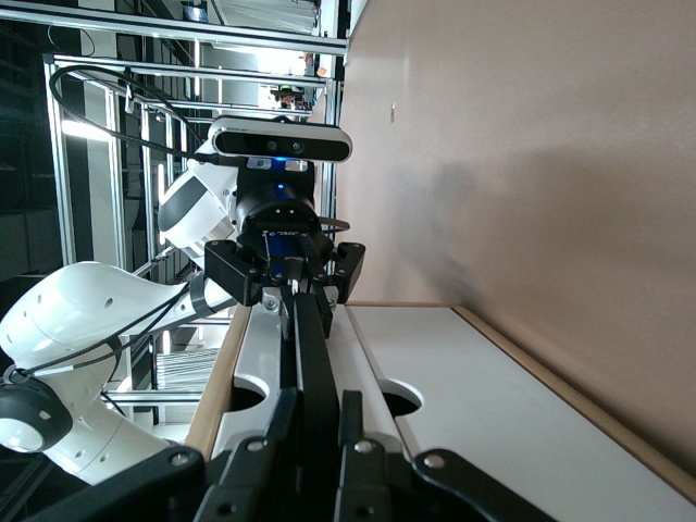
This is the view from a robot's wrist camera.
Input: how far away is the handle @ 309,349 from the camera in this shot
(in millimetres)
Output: 180 mm
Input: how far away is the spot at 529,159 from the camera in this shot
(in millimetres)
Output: 284 mm
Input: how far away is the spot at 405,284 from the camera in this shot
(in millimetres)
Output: 593 mm
